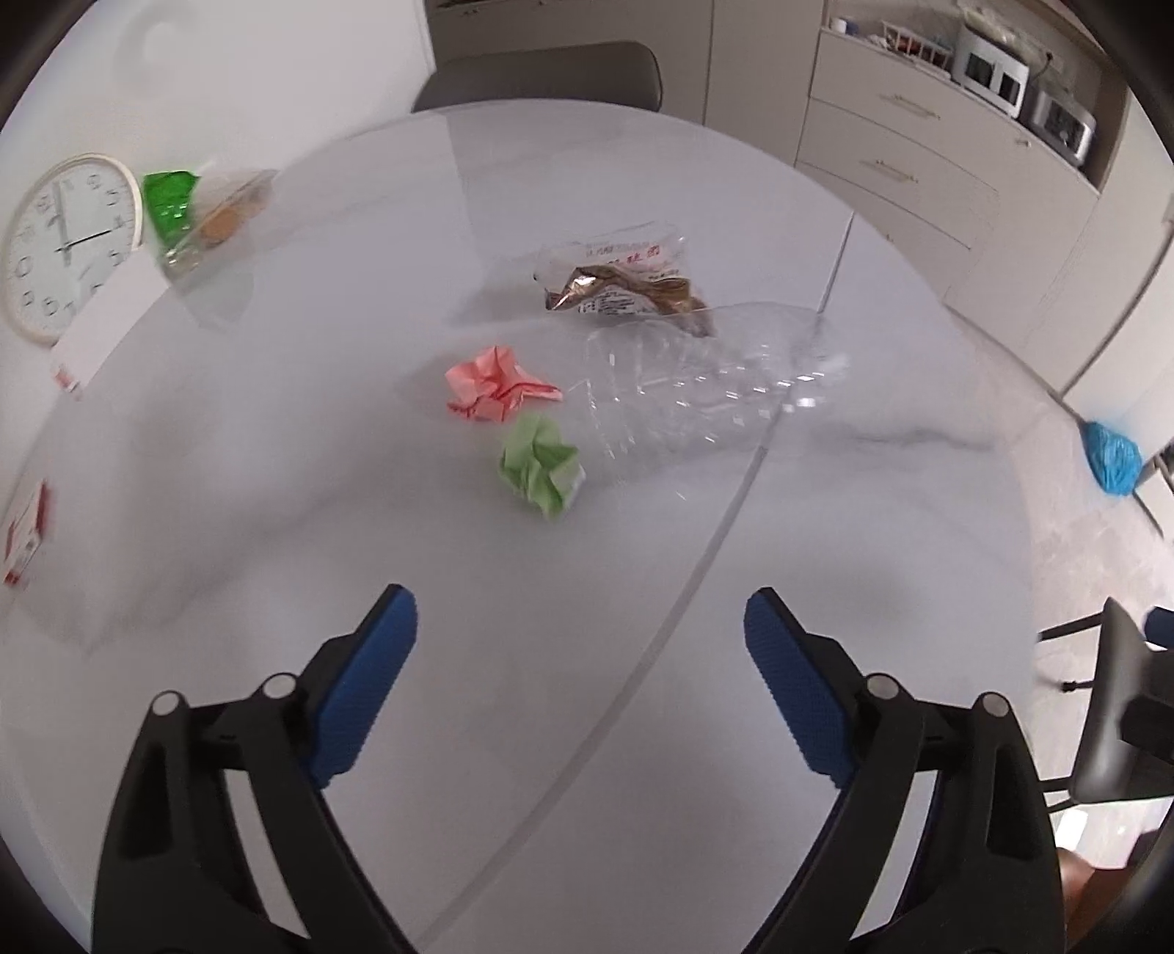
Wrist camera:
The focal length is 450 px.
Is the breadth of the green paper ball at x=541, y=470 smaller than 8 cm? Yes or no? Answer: yes
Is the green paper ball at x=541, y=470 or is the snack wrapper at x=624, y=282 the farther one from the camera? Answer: the snack wrapper
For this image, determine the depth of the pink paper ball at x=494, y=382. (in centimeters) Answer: about 22.4 cm
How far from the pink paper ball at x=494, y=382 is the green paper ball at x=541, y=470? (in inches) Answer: about 2.3 in
